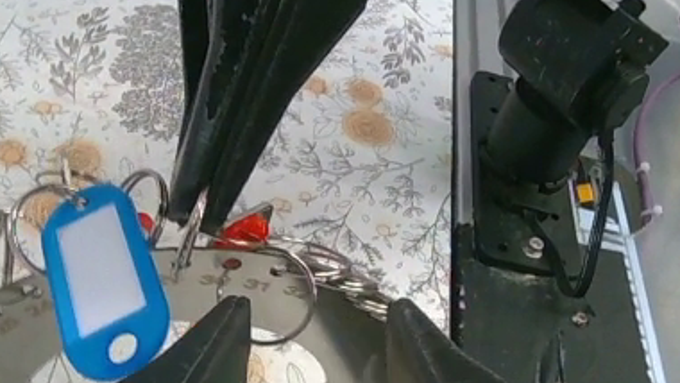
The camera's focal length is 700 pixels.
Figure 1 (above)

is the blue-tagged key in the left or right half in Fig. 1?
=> left
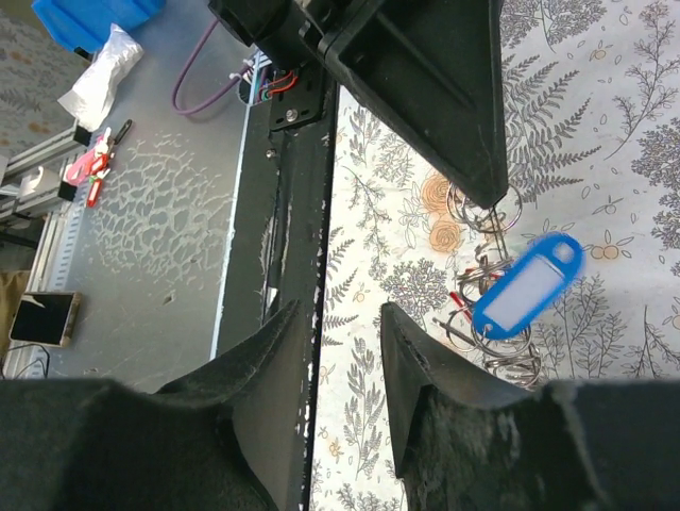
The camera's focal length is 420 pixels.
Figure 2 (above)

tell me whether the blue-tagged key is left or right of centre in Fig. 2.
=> right
